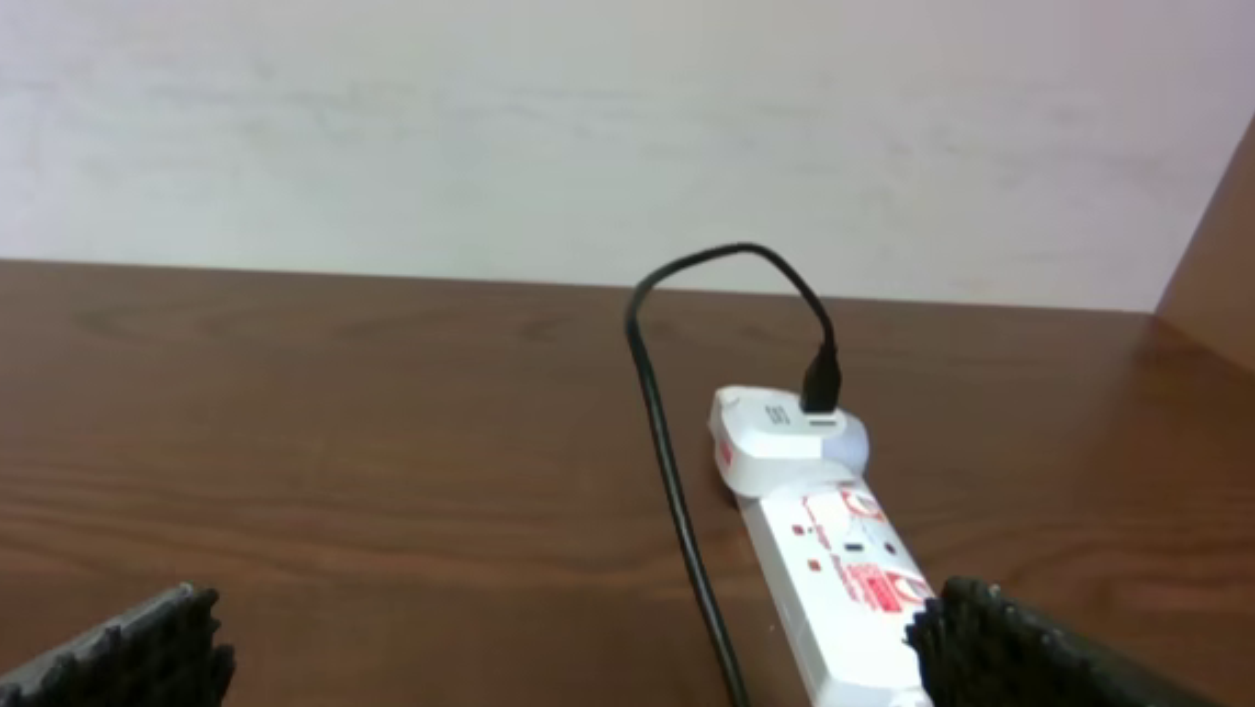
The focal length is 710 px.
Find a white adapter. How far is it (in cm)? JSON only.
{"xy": [848, 582], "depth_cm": 29.7}
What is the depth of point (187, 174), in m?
0.568
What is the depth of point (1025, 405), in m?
0.478
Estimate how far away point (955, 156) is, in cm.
58.0
